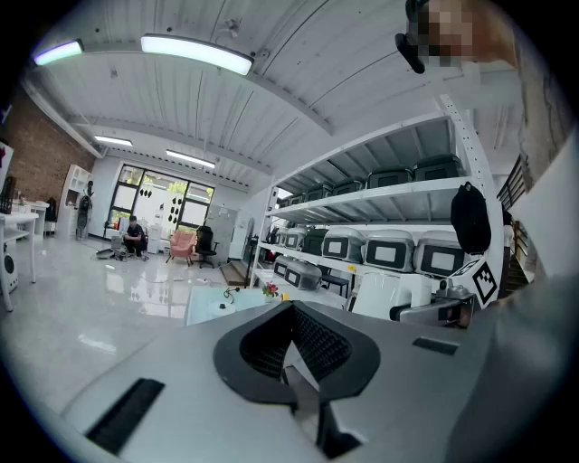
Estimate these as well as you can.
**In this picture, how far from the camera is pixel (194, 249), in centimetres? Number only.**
344.2

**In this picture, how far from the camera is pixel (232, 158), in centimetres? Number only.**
276.8

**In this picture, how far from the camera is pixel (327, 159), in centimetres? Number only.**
108.7

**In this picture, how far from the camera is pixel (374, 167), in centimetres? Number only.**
104.3

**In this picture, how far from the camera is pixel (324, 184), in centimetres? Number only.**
115.5

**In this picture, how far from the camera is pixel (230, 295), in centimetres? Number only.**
87.3

